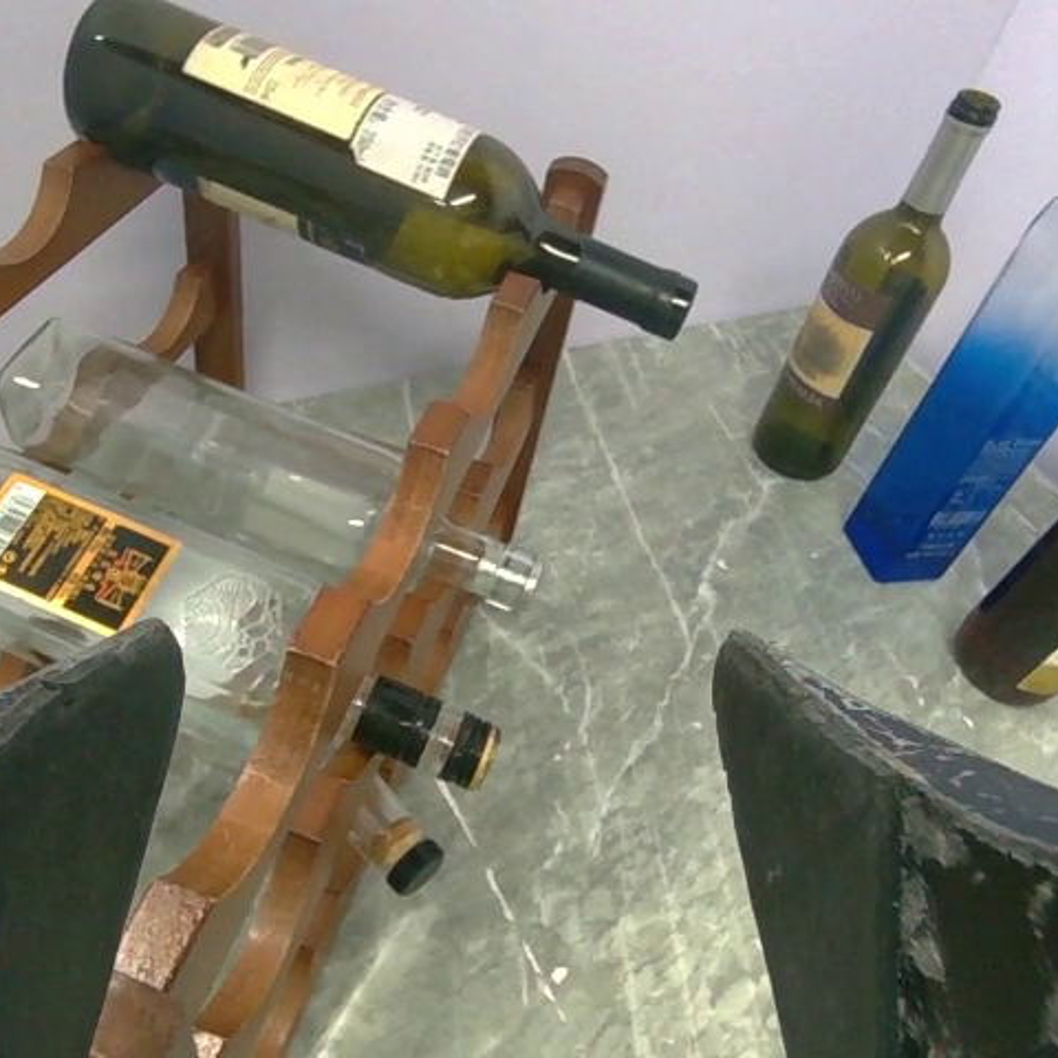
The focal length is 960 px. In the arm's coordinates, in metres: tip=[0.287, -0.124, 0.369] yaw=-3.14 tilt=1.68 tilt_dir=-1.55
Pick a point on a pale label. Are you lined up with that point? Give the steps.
Pale label: at (250, 67)
Going straight down, the gripper lands: below the picture
Offset right in the picture: about -0.091 m
Offset up in the picture: about 0.332 m
Picture right, in the arm's axes = (cos(yaw), sin(yaw)) = (cos(-3.14), sin(-3.14)) = (-1.000, -0.002)
Picture up, in the arm's axes = (-sin(yaw), cos(yaw)) = (0.002, -1.000)
Move = offset right * picture right + offset up * picture up = -0.091 * (-1.000, -0.002) + 0.332 * (0.002, -1.000) = (0.092, -0.332) m
New position = tip + move = (0.287, -0.124) + (0.092, -0.332) = (0.379, -0.456) m
Length of the move = sqrt(0.092^2 + (-0.332)^2) = 0.345 m
Lined up (within 0.02 m)? 0.345 >= 0.02, so no
